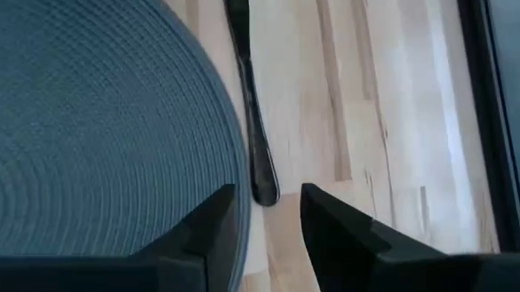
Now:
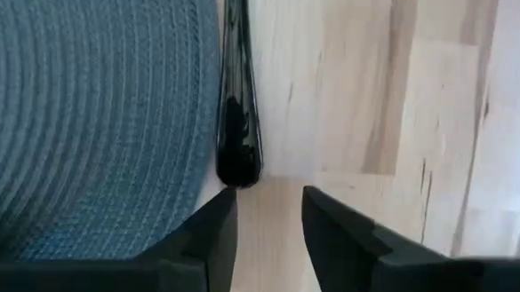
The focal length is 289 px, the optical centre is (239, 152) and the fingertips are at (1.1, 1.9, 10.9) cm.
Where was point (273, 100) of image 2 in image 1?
[279, 152]
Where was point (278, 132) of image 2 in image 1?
[286, 170]
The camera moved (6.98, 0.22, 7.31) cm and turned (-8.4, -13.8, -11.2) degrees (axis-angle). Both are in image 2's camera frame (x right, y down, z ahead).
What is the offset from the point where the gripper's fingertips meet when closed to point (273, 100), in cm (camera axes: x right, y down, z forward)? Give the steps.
Match in image 1: (279, 152)
Lens distortion: small
Corrected for the turn = (279, 152) rotated by (8.4, 13.8, 11.2) degrees = (358, 124)
Parallax in x = 358 - 273 = 85 px
Pixels from centre = 358 - 239 = 119 px
Depth = (focal length × move right - pixels from centre × move ahead) / parallax = (289 × 6.98 - 119 × 7.31) / 85 = (2017.22 - 869.89) / 85 = 1147.33 / 85 = 13.5 cm
Right of the camera = (x - centre x) × depth / focal length = (273 - 239) × 13.5 / 289 = 1.6 cm
Down from the camera = (y - centre y) × depth / focal length = (100 - 152) × 13.5 / 289 = -2.4 cm
Offset = (right, down, depth) - fingertips = (1.6, -2.4, 13.5) - (1.1, 1.9, 10.9) = (0.5, -4.3, 2.6) cm
Would closing now pinch that exact spot? no
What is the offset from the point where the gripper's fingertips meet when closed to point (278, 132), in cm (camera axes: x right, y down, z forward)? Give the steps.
Match in image 1: (286, 170)
Lens distortion: small
Corrected for the turn = (286, 170) rotated by (8.4, 13.8, 11.2) degrees = (361, 144)
Parallax in x = 361 - 278 = 83 px
Pixels from centre = 361 - 239 = 122 px
Depth = (focal length × move right - pixels from centre × move ahead) / parallax = (289 × 6.98 - 122 × 7.31) / 83 = (2017.22 - 891.82) / 83 = 1125.4 / 83 = 13.6 cm
Right of the camera = (x - centre x) × depth / focal length = (278 - 239) × 13.6 / 289 = 1.8 cm
Down from the camera = (y - centre y) × depth / focal length = (132 - 152) × 13.6 / 289 = -0.9 cm
Offset = (right, down, depth) - fingertips = (1.8, -0.9, 13.6) - (1.1, 1.9, 10.9) = (0.7, -2.8, 2.7) cm
Would closing now pinch that exact spot? no
